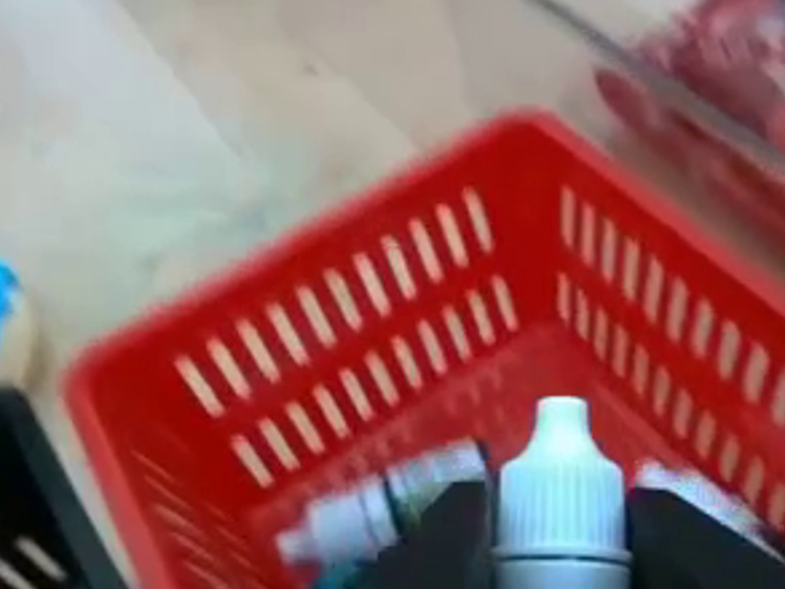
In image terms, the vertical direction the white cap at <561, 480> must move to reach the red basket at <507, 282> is up.
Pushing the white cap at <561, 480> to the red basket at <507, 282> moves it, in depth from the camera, farther
